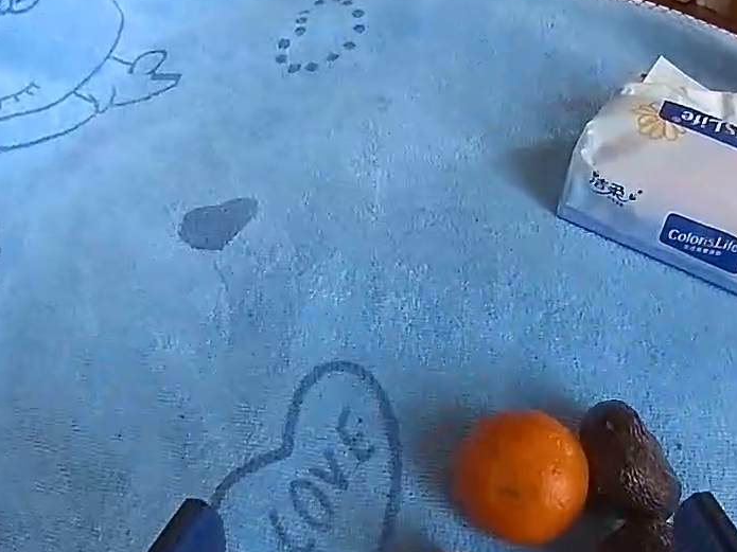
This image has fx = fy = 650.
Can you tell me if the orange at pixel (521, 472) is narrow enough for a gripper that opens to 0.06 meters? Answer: yes
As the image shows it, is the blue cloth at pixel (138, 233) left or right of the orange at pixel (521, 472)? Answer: left
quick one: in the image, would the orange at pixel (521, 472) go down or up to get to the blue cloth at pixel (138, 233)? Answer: up
